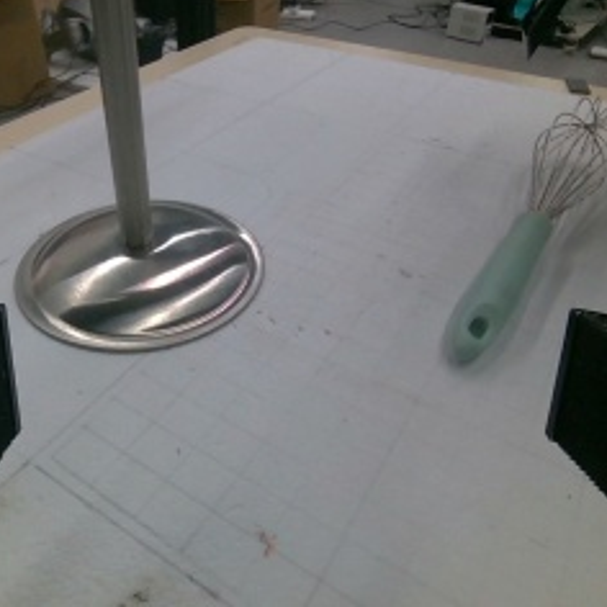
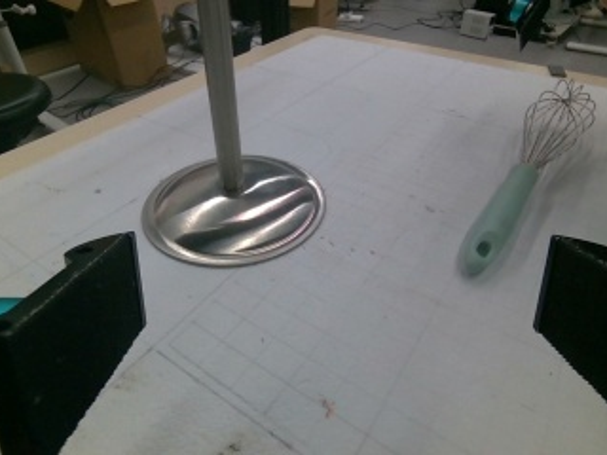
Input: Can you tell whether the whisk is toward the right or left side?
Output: right
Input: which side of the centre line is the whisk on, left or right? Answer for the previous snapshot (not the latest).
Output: right
